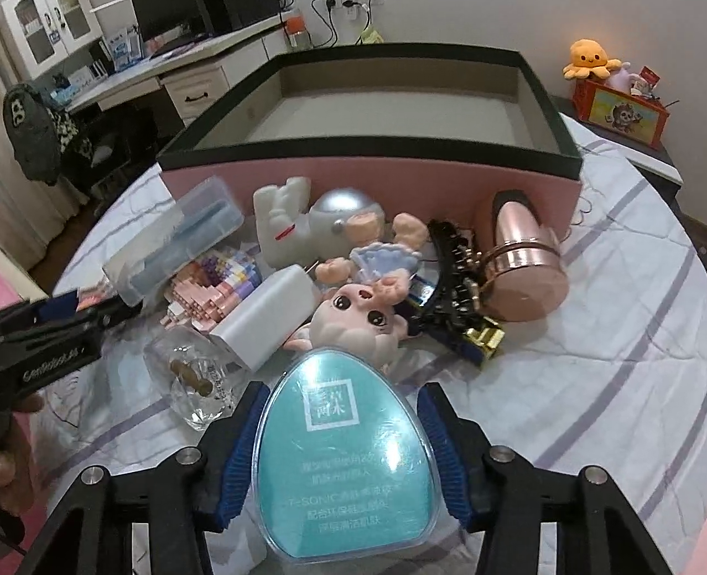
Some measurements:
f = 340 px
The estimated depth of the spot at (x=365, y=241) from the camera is 15.5 cm.
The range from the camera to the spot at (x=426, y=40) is 103.1 cm.
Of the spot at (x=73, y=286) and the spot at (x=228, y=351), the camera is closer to the spot at (x=228, y=351).
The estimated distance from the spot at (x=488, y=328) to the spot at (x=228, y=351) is 11.5 cm.
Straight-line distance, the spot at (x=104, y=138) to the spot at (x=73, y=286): 168.9 cm.
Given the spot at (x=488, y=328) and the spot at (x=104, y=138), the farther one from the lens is the spot at (x=104, y=138).
